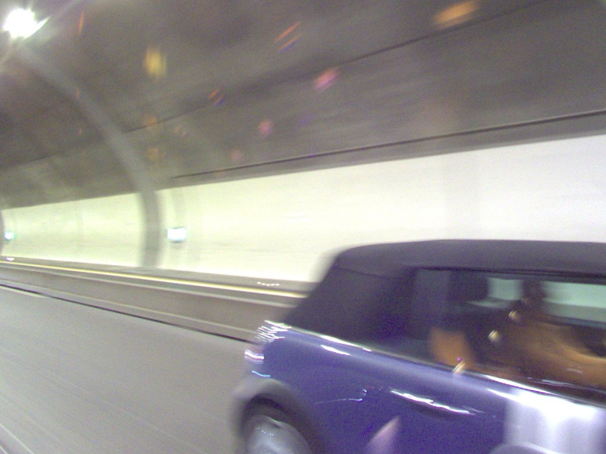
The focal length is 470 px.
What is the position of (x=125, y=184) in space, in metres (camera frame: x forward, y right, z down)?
(19.42, -7.20, -1.70)

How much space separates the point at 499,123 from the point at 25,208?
28107mm

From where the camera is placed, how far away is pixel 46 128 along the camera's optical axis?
20055 mm

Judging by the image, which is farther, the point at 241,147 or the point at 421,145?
the point at 241,147

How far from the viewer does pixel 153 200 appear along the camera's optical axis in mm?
18430

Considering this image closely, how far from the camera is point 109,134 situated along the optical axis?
17705mm

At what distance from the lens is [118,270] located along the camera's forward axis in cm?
1867

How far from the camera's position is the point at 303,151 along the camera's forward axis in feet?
40.8

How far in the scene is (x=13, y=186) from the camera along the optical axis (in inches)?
1096

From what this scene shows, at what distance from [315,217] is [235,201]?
11.2 feet

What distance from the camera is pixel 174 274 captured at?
53.8 ft

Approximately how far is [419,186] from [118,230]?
14783 millimetres

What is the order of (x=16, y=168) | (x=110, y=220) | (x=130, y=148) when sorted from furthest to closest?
(x=16, y=168) → (x=110, y=220) → (x=130, y=148)

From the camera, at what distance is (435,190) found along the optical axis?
10228mm

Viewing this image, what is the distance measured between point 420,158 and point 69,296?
26.5 ft

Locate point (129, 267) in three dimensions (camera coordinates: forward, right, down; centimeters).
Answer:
(1959, -713, 162)

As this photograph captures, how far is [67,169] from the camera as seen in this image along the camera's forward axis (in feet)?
72.0

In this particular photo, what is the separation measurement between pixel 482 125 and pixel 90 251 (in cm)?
1938

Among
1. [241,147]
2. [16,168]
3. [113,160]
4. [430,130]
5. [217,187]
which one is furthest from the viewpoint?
[16,168]

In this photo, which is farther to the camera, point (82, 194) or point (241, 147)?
point (82, 194)

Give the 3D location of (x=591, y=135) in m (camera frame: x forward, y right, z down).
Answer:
(7.93, 5.04, -1.56)

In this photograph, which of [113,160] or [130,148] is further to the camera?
[113,160]

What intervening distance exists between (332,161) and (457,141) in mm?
3377
